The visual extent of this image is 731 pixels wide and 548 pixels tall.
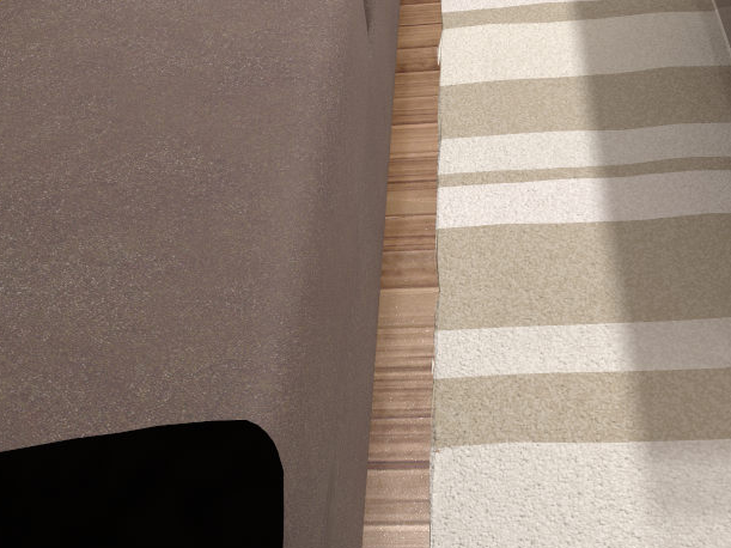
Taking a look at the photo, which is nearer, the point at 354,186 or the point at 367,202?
the point at 354,186

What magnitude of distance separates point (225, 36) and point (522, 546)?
0.74m

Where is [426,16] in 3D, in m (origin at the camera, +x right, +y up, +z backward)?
(0.13, 0.56, -2.27)

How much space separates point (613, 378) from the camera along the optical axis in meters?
1.53

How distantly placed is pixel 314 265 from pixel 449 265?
73 centimetres

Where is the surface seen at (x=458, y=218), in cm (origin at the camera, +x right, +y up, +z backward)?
(16, 10, -181)

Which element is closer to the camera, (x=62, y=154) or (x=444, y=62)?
(x=62, y=154)

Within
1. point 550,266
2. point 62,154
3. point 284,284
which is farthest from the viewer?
point 550,266

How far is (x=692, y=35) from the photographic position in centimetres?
209

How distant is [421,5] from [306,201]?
4.44ft

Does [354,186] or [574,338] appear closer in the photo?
[354,186]

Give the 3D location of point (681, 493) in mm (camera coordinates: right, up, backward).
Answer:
(409, -284, -1395)

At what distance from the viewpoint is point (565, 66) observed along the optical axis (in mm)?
2074

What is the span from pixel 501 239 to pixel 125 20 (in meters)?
0.75

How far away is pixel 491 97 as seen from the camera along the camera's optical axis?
2.03m

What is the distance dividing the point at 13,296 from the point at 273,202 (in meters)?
0.26

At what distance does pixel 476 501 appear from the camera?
143cm

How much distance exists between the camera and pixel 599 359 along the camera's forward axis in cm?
156

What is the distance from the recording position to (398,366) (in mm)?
1604

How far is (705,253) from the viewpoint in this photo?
1.68 meters

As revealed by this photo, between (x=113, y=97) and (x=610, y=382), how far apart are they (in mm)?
805

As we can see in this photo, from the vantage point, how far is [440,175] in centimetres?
189

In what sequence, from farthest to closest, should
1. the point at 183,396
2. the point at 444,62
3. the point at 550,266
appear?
the point at 444,62 > the point at 550,266 > the point at 183,396
